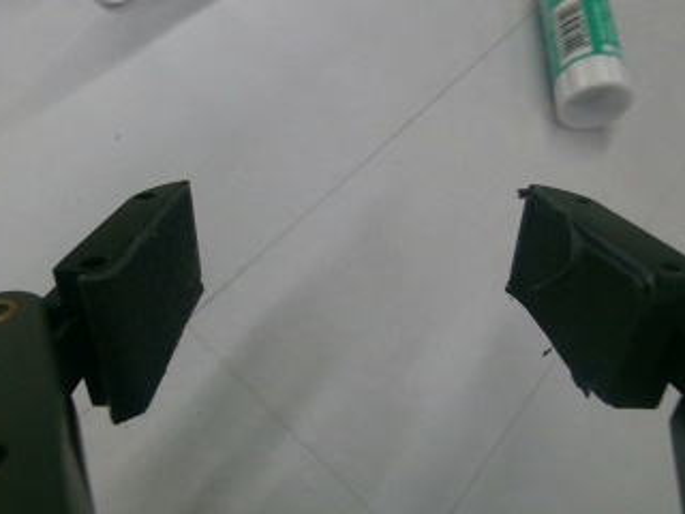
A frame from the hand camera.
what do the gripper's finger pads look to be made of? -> Black rubber or foam
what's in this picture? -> A wrist or gripper camera view of two open black gripper jaws over a white surface, with a green and white tube at the top right.
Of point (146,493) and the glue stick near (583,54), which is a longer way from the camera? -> The glue stick near (583,54)
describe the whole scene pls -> Two dark gripper fingers come in from the left and right edges, open with nothing between them. Below is a whitish surface with thin lines and soft shadows across it. A green and white tube with a barcode lies near the top right, and part of a small pale object is cut off at the top left.
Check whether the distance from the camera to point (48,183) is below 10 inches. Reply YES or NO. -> YES
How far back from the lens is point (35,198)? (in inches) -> Approximately 6.1 inches
